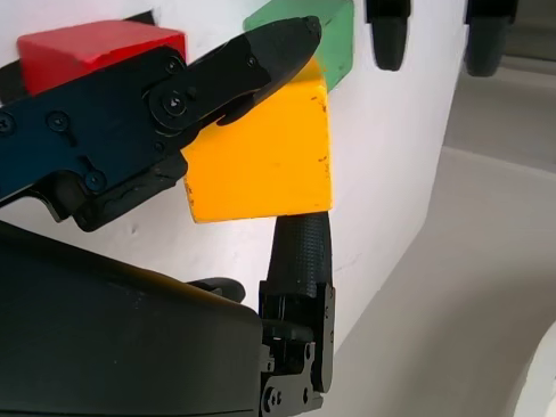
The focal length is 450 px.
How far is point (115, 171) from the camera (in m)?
0.08
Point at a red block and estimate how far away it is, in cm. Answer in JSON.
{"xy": [95, 46], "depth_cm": 14.8}
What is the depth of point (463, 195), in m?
1.18
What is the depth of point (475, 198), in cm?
116.2
